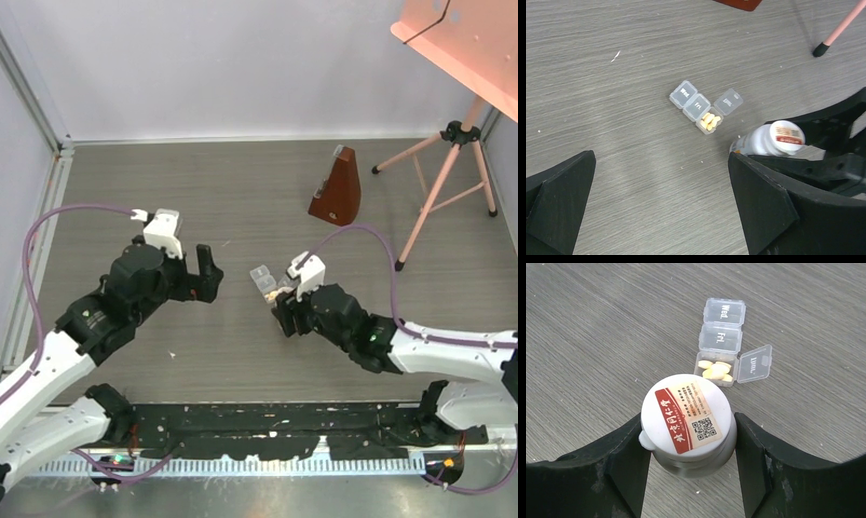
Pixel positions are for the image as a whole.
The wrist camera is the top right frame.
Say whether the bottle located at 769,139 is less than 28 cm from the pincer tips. Yes.
